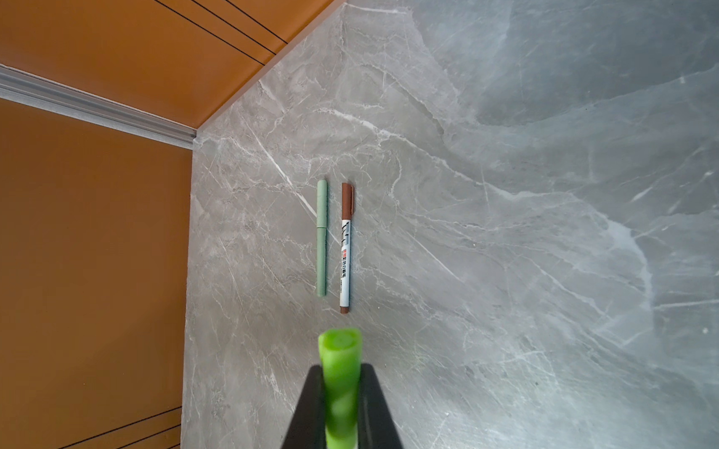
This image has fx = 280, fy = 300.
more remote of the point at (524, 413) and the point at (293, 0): The point at (293, 0)
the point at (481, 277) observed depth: 243 millimeters
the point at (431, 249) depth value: 272 millimeters
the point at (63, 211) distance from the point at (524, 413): 781 millimeters
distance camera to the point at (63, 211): 520 millimeters
